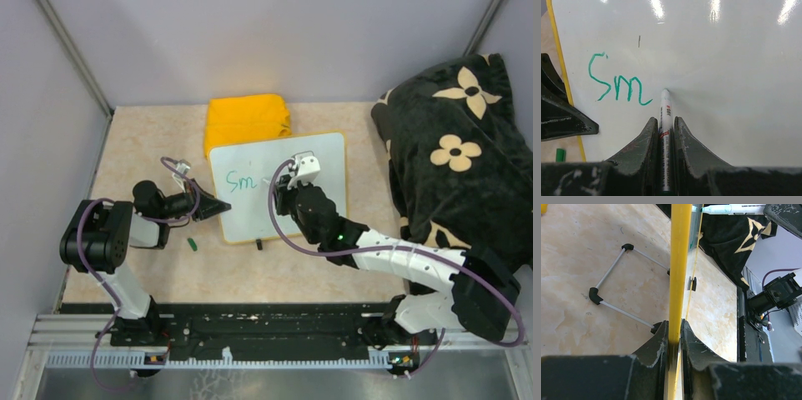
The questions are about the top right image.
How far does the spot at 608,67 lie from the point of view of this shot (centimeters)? Roughly 22.5 cm
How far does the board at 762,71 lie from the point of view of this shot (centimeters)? Roughly 17.1 cm
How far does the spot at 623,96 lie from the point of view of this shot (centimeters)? Roughly 23.4 cm
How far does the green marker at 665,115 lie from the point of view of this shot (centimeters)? Roughly 15.2 cm
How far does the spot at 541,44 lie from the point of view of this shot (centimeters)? Roughly 55.6 cm
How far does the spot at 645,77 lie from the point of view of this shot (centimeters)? Roughly 21.3 cm
